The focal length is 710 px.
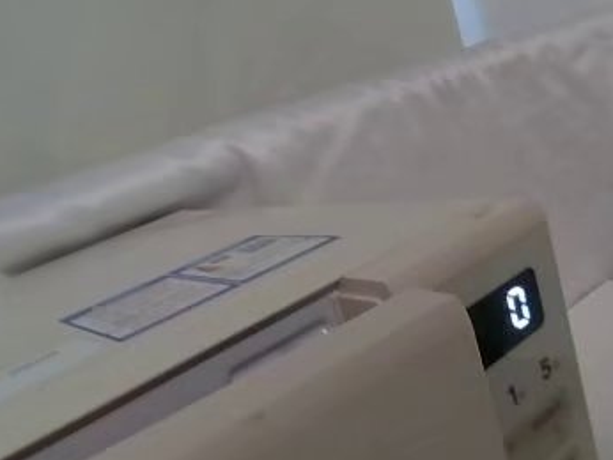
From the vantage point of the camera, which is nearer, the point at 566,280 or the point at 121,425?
the point at 121,425

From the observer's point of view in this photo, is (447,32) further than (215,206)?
Yes

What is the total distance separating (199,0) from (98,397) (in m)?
0.535

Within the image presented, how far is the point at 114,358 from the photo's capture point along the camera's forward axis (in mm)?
213

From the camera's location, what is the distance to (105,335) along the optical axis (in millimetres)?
243

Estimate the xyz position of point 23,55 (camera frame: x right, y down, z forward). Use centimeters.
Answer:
(-20.9, -13.0, 56.4)

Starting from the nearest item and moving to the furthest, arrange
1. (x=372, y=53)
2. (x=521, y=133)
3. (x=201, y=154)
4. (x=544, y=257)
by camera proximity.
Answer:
(x=544, y=257) → (x=201, y=154) → (x=521, y=133) → (x=372, y=53)

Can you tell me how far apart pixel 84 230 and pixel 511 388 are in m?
0.300

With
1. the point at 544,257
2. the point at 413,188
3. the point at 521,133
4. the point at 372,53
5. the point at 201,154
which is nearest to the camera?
the point at 544,257

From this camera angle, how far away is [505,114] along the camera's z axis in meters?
0.689

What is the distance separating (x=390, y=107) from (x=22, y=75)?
0.935 ft

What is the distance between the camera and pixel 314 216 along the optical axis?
12.87 inches

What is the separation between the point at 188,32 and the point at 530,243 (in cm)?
48.0

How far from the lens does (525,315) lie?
0.797 feet

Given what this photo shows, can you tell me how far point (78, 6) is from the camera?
591mm

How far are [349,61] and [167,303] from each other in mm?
567

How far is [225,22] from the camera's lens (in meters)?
0.676

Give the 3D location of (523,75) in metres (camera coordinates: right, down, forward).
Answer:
(0.219, -0.157, 0.700)

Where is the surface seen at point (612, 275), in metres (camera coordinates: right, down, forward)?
(0.357, 0.052, 0.785)

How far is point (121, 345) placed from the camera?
22.5 cm

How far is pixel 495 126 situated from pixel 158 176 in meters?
0.350

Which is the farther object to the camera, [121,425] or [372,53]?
[372,53]

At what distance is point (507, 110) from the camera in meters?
0.689
